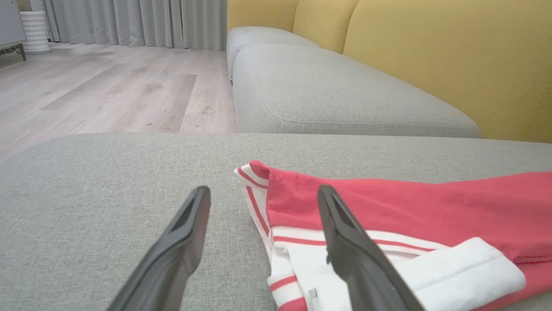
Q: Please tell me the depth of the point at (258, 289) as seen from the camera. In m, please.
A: 0.163 m.
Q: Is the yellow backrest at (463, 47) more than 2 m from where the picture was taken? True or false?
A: False.
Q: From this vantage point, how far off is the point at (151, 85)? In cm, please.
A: 181.9 cm.
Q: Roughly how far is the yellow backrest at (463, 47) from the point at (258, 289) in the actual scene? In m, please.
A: 0.922 m.
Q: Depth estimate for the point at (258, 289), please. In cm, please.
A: 16.3 cm.
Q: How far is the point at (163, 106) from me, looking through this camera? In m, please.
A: 1.501 m.
